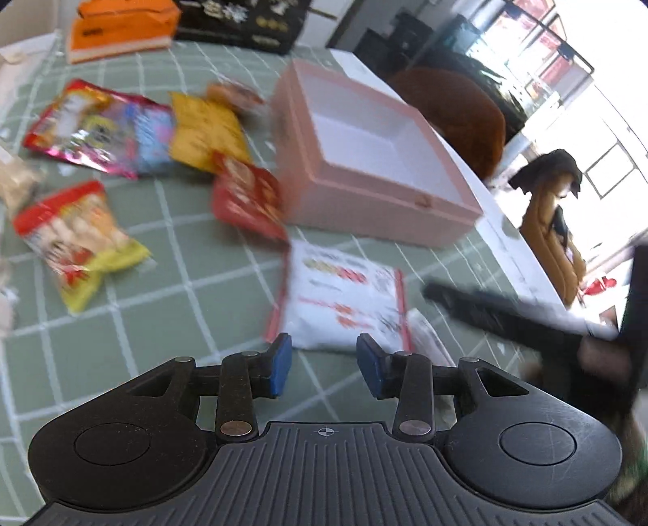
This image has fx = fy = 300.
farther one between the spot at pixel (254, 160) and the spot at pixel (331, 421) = the spot at pixel (254, 160)
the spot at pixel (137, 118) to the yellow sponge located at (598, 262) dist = no yellow sponge in this image
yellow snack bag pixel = (202, 133)
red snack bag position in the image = (246, 198)
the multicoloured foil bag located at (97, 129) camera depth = 17.4 cm
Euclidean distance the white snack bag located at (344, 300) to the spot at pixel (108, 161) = 20.9 cm
